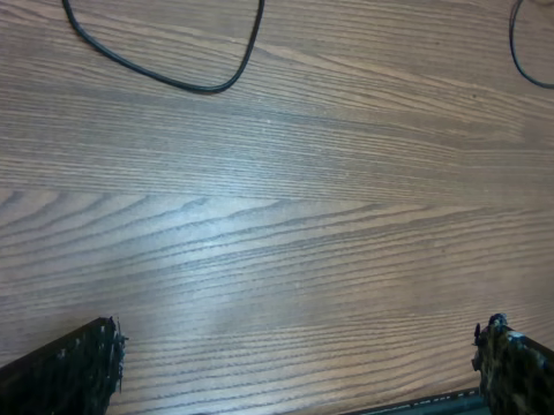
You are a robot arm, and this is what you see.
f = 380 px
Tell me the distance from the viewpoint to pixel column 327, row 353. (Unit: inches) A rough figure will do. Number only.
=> 14
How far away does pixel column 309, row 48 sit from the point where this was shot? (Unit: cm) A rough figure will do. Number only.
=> 40
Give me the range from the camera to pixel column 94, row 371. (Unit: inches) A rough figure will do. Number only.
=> 3
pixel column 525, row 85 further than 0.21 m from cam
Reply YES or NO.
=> YES
